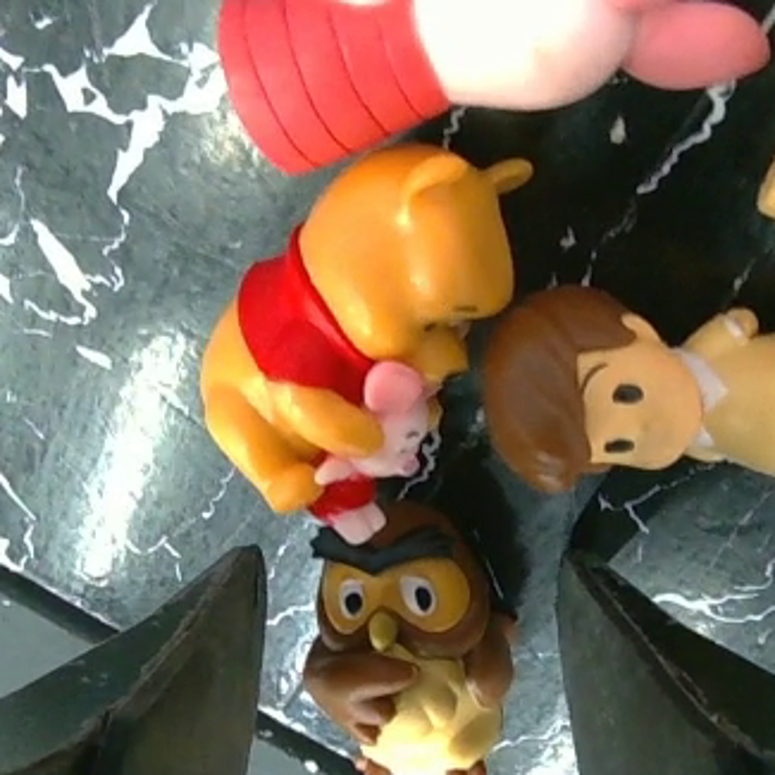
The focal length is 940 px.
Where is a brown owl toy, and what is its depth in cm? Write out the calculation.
Pixel: (406, 666)
Edge pixels: (318, 637), (508, 651)
Size in pixels = sqrt((508 - 318)^2 + (651 - 637)^2) = 191 px
Real size ≈ 3.0 cm
Distance = focal length * real size / size in pixels = 940 * 3.0 / 191 = 14.8 cm
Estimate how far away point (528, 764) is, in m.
0.181
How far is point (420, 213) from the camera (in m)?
0.103
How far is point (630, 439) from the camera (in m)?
0.111
